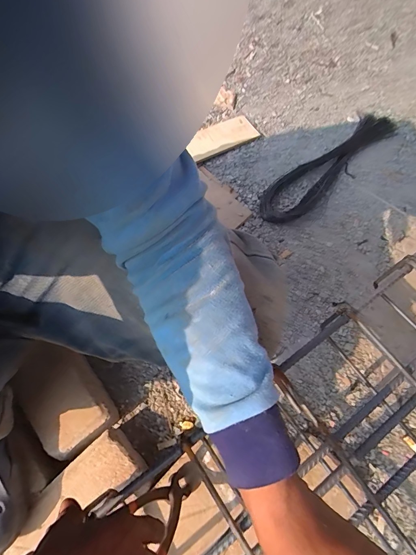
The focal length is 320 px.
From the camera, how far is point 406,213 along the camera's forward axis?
69.9cm

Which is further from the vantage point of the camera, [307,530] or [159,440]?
[159,440]

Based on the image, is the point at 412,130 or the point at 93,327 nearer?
the point at 93,327

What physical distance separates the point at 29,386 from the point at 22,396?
0.017 m

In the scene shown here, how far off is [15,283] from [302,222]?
0.553 m

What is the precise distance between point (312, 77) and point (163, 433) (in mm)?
954

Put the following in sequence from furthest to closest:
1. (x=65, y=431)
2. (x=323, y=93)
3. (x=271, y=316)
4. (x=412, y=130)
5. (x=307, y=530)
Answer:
(x=323, y=93) > (x=412, y=130) > (x=65, y=431) > (x=271, y=316) > (x=307, y=530)

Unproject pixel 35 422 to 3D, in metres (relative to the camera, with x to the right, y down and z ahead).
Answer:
(-0.268, 0.225, 0.490)

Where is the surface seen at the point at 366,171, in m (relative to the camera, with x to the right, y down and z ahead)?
(0.371, -0.249, 0.741)

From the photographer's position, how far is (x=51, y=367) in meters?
0.514

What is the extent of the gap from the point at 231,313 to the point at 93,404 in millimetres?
373

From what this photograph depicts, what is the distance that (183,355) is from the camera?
24.4 cm

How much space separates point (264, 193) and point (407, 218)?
0.319m

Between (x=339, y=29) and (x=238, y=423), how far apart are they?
4.097 ft

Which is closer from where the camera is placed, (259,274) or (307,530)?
(307,530)

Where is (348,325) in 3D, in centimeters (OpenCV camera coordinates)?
(26.3, 9.1, 59.3)

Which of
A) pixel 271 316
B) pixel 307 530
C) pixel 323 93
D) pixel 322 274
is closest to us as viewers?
pixel 307 530

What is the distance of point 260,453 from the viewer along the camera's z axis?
0.212m

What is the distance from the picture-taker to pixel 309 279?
2.070 feet

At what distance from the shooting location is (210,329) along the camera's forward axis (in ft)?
0.765

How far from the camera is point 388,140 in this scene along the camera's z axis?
0.784 metres

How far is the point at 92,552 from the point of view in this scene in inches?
9.31

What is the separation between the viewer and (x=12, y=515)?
419 millimetres
